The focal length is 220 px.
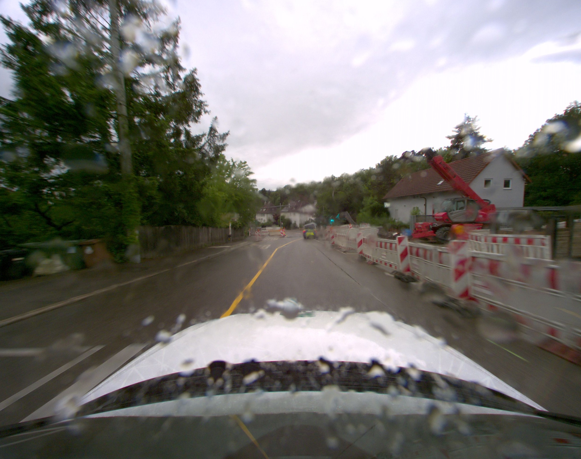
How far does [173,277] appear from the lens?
23.7ft

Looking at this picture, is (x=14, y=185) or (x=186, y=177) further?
(x=186, y=177)

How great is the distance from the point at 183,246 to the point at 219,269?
703 centimetres

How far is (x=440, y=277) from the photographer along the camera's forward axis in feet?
14.4

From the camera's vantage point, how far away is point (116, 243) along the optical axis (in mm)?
9010

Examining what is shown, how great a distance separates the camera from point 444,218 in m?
14.4

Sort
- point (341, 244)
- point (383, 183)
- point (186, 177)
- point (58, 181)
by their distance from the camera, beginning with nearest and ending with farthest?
point (58, 181) < point (186, 177) < point (341, 244) < point (383, 183)

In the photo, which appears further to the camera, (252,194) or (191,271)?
(252,194)

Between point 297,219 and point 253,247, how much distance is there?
193 feet

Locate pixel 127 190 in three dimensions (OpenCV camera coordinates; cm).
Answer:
(-612, -138, 796)

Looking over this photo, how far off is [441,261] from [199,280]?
645 cm

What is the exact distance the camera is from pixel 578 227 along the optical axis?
39.5 ft

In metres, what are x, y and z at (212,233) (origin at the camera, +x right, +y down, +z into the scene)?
(-7.39, 0.45, 19.54)

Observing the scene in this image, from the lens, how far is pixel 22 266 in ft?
22.6

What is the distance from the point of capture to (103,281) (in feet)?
20.8

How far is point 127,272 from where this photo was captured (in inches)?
295

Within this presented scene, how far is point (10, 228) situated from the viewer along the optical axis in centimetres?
873

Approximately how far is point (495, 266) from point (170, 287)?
7.35 meters

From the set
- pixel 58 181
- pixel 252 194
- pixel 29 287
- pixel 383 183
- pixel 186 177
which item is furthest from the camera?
pixel 383 183

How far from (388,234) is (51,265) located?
21.7 metres

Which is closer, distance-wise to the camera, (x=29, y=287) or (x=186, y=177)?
(x=29, y=287)

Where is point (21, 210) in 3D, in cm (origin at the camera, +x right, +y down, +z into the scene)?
(-949, -60, 756)

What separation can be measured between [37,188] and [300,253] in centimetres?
1141
